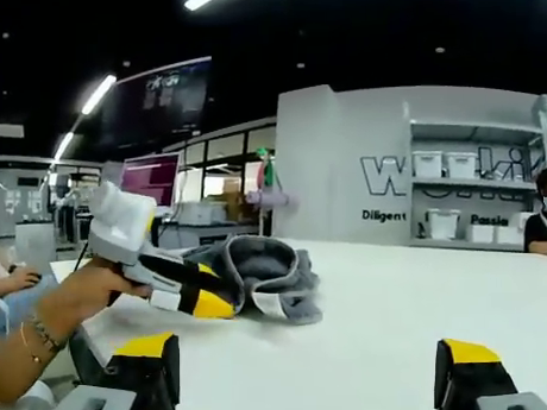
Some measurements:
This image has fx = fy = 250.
whats closer to the camera the surface at (282,366) or the surface at (494,220)
the surface at (282,366)
is the surface at (289,404) further away than 0.066 m from cam
Answer yes or no.
yes
What's the spatial distance between the surface at (494,220) and the surface at (289,404)? I need it in m.
3.002 m
What's nearer the camera in this picture, the surface at (354,170) or the surface at (255,161)?
the surface at (354,170)
please estimate depth for the surface at (421,347)
I need it in m.
0.193 m
Report the depth value at the surface at (206,275). I need it in m.
0.309 m
